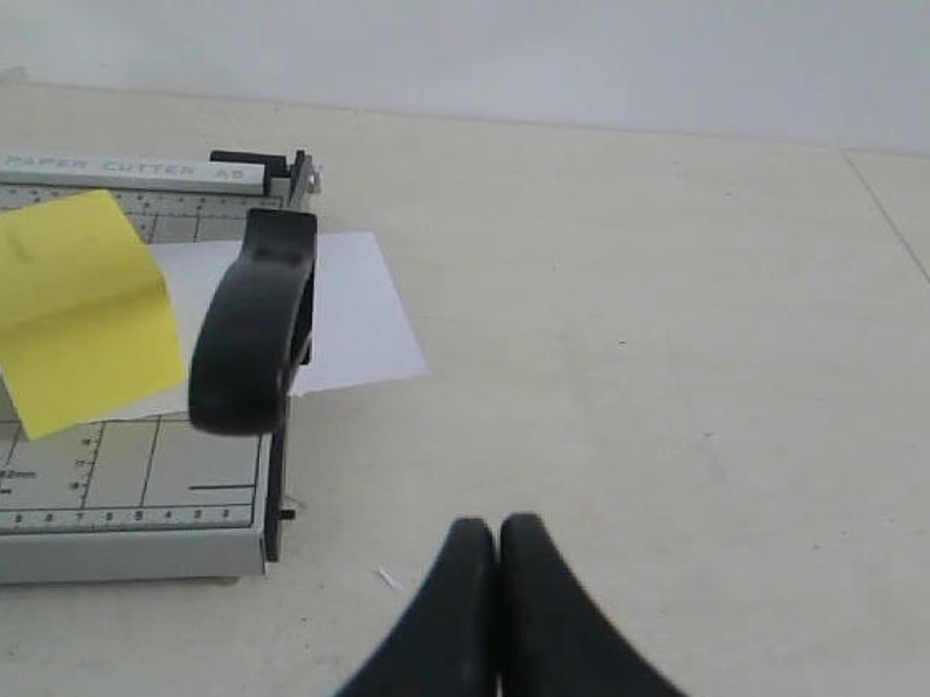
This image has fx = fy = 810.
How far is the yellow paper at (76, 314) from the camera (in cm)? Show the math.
Actual span ≈ 8.4 cm
Opposite edges: (33, 205), (113, 408)
Span in the image = sqrt((113 - 33)^2 + (408 - 205)^2) = 218 px
Depth = focal length * actual span / span in the image = 810 * 8.4 / 218 = 31.2 cm
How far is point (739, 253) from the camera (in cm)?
54.9
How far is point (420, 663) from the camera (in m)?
0.08
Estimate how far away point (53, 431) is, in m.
0.32
